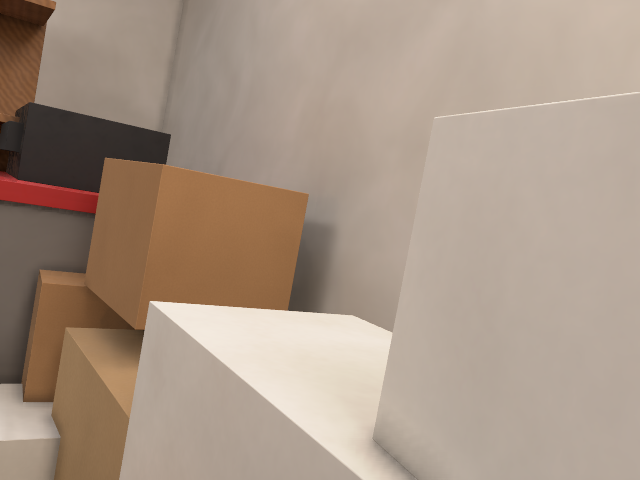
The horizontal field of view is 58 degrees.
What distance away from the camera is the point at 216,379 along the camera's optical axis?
2.471 ft

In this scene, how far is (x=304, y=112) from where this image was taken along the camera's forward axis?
6.152 feet

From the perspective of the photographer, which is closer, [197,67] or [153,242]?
[153,242]

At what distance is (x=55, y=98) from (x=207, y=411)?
261.4 centimetres

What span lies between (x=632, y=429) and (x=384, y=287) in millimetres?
1096

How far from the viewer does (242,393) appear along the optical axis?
2.253 ft

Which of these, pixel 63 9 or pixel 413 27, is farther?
pixel 63 9

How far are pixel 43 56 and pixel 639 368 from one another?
3110mm

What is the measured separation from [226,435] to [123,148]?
1.607m

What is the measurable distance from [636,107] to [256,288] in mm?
1201

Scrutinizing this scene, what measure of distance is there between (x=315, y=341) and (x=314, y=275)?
748mm

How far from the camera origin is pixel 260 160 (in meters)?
2.104

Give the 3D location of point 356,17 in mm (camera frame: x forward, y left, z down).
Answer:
(1688, -106, -644)

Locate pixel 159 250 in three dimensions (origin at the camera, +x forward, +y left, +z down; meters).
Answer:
(1.328, 0.366, 0.024)

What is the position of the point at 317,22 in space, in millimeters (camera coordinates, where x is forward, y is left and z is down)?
(1879, 8, -701)

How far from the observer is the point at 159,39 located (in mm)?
3128

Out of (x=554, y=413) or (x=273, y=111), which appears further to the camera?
(x=273, y=111)

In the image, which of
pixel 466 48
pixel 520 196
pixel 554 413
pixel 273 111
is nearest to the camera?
pixel 554 413

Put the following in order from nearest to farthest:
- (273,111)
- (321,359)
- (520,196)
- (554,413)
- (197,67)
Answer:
1. (554,413)
2. (520,196)
3. (321,359)
4. (273,111)
5. (197,67)

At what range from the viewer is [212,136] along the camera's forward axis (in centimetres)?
253.9

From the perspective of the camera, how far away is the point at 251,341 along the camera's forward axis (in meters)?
0.876

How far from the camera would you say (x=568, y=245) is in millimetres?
390

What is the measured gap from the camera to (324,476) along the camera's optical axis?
529 millimetres
